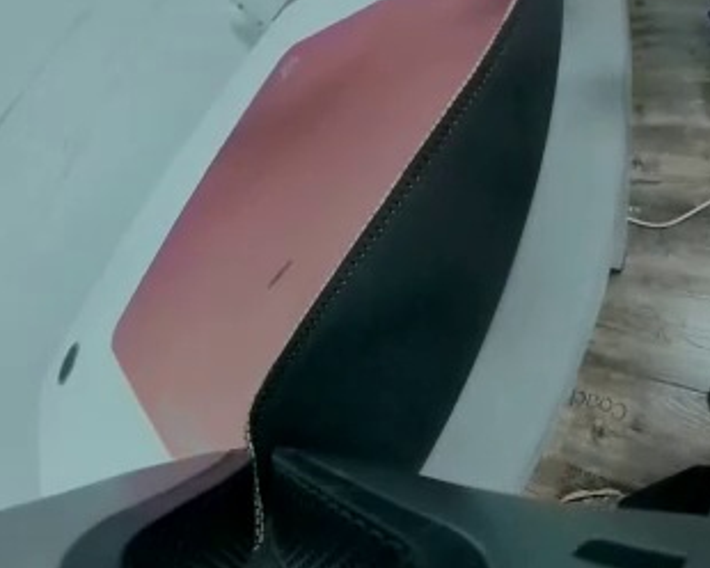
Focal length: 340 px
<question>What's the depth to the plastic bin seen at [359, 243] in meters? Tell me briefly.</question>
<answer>I can't answer that: there isn't a plastic bin in the photo.</answer>
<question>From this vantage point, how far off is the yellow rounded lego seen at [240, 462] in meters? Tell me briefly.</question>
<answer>I don't see a yellow rounded lego.</answer>
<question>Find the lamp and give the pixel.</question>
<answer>This image doesn't seem to have a lamp in it.</answer>
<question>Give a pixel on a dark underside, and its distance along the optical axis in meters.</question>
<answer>[431, 280], 0.133 m</answer>
